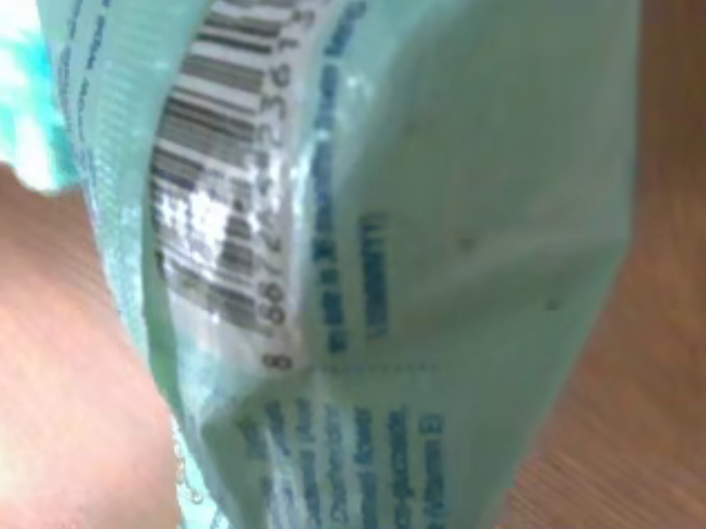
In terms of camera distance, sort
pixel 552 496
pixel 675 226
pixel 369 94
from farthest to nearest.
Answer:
pixel 552 496, pixel 675 226, pixel 369 94

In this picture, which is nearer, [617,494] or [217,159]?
[217,159]

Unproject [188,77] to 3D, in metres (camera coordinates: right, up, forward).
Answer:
(-0.016, 0.018, 0.072)

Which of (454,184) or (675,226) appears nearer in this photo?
(454,184)

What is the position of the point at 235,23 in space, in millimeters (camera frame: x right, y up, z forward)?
(-11, 23, 70)

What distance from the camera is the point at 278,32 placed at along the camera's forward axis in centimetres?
6.7

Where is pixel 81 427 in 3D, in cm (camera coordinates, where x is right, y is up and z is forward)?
(-12.3, -7.4, 33.0)

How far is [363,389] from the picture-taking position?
0.215 ft

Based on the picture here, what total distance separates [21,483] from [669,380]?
0.39 metres

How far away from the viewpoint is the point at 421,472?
2.62 inches

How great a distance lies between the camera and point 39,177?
0.25 metres

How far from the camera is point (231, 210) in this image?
0.220 ft

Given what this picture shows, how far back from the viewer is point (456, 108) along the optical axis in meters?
0.07

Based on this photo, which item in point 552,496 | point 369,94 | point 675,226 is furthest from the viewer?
point 552,496

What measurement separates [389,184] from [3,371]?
385 mm

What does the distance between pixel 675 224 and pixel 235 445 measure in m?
0.09

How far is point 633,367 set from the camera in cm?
13.5

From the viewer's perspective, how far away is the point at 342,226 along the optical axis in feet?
0.20

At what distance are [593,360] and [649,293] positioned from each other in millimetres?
18

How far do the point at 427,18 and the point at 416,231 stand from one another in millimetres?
18

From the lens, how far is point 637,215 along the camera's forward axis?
0.421 feet
